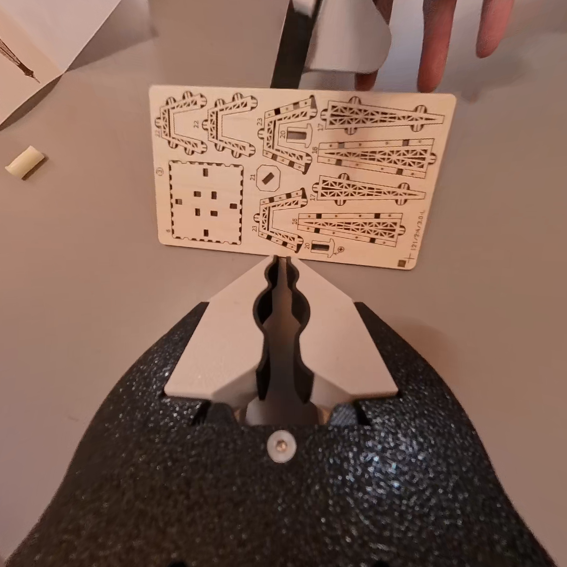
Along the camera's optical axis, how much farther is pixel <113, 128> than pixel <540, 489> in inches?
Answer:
About 3.0 in.
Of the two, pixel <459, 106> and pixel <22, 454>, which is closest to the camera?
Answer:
Pixel <22, 454>.
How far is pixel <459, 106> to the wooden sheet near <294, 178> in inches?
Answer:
About 5.6 in.
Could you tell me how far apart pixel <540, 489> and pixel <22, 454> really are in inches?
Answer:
About 11.0 in.
